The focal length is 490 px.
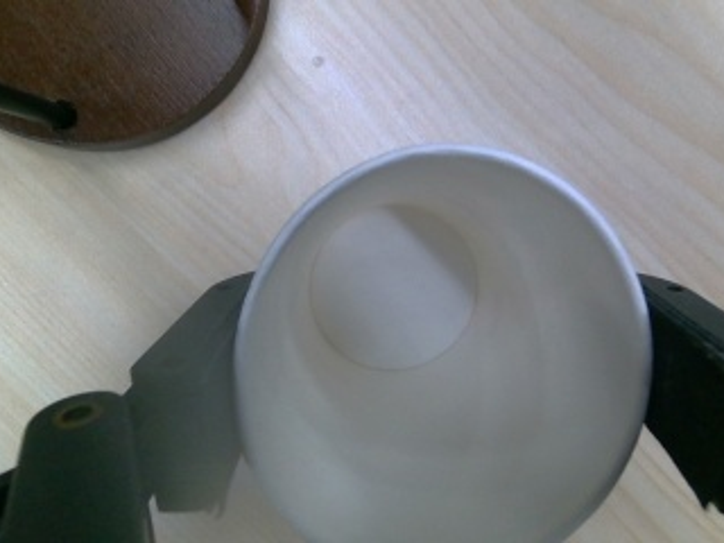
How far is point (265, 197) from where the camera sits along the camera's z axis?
15.9 centimetres

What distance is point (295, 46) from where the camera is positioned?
0.512ft

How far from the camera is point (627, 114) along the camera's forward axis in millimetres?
156

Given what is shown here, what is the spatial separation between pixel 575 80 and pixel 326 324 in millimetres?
113

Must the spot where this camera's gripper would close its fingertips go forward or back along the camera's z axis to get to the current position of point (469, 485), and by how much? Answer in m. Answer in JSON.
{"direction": "back", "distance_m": 0.022}

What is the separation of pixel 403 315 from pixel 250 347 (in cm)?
8.4

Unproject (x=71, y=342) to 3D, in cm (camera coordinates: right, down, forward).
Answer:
(-9.2, 2.3, 16.3)

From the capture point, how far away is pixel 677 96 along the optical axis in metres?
0.155

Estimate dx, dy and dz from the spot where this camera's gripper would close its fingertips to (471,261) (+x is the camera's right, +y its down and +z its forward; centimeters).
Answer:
(1.6, -0.9, 3.5)

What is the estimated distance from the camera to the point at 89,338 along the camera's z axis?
0.163 metres

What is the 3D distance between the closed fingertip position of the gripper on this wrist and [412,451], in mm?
33

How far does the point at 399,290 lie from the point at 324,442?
6.6 centimetres

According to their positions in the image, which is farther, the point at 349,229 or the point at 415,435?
the point at 349,229

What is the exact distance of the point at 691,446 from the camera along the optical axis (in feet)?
0.229

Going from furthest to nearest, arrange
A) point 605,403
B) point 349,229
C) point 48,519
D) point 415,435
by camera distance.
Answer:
point 349,229
point 415,435
point 605,403
point 48,519

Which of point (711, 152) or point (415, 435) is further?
point (711, 152)

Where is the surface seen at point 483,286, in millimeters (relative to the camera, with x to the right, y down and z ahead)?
(36, 4, 144)

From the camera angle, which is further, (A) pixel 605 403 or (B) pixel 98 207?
(B) pixel 98 207

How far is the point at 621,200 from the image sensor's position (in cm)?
15.7

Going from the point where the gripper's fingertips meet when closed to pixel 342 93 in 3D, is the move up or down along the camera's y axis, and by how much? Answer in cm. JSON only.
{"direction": "up", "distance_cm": 6.3}

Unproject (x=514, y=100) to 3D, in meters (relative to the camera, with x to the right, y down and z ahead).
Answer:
(0.050, -0.055, 0.156)

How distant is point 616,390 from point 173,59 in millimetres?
143

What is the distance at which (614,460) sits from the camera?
0.078m

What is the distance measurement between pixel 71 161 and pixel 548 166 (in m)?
0.152

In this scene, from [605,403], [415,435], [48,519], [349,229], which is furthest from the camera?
[349,229]

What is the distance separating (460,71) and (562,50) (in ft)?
0.112

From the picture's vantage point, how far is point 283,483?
0.254 ft
